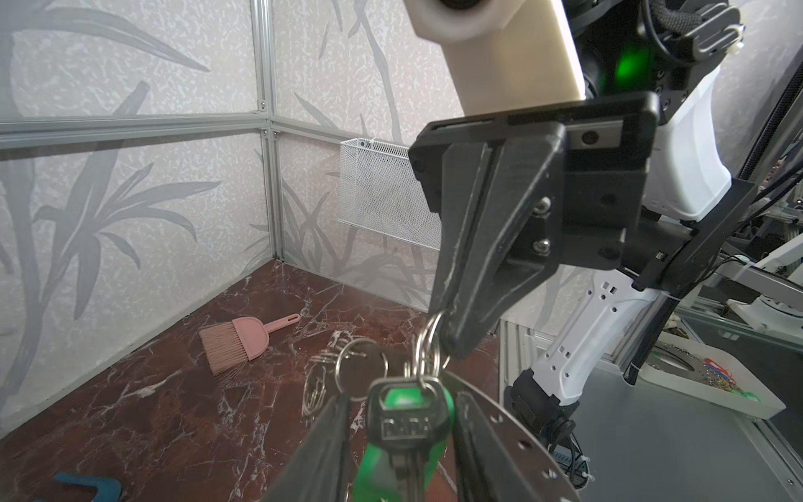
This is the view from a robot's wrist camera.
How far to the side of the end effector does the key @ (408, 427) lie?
My estimate is 0.2 centimeters to the right.
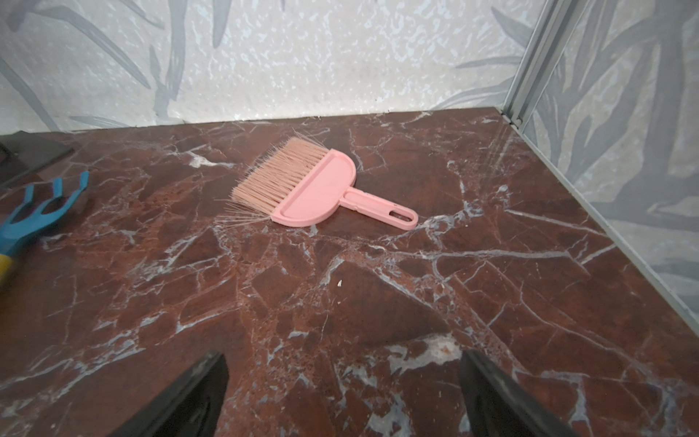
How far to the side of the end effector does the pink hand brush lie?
My estimate is 5.1 centimeters to the left.
